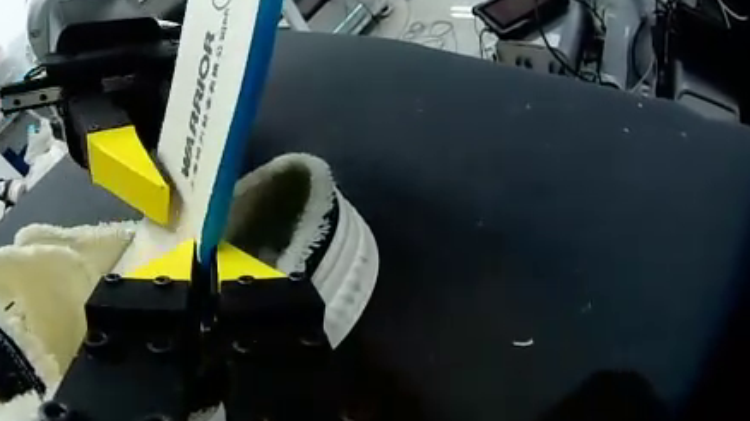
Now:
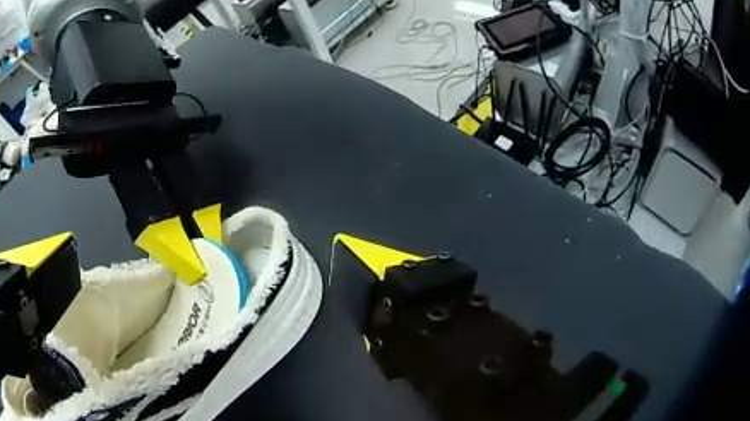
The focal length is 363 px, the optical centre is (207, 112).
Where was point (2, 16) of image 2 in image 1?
[2, 61]
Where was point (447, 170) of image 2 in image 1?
[473, 93]
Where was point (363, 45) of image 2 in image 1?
hidden
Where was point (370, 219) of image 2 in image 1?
[400, 158]
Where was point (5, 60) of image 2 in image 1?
hidden
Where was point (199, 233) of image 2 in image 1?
moved
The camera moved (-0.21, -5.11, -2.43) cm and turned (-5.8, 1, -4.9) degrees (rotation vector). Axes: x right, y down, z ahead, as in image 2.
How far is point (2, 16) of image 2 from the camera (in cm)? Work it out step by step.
In image 1: (2, 61)
Lens distortion: too large to triangulate
Estimated depth ≈ 388.4 cm
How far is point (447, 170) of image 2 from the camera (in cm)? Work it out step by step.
In image 1: (473, 93)
Lens distortion: too large to triangulate
Estimated depth ≈ 19.1 cm
